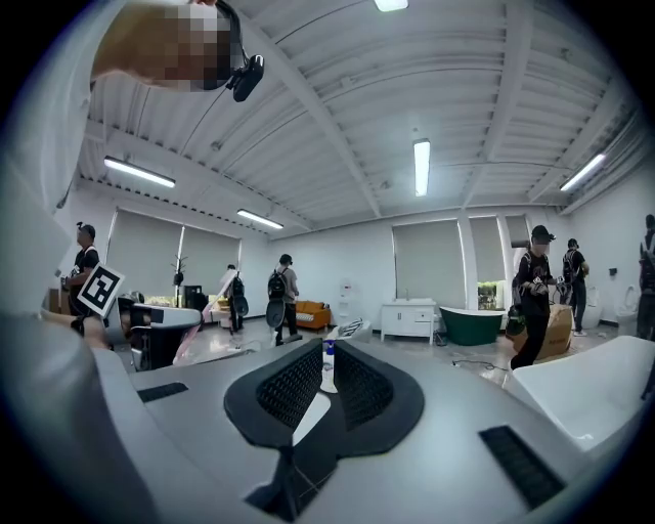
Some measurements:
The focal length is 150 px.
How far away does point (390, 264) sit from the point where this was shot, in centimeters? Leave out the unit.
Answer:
333.7
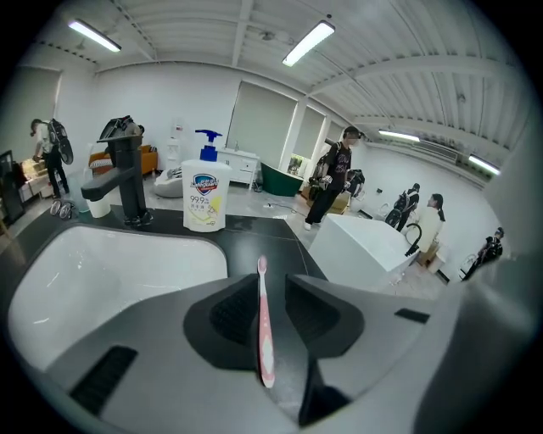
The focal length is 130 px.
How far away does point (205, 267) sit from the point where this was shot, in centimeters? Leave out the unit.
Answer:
19.8
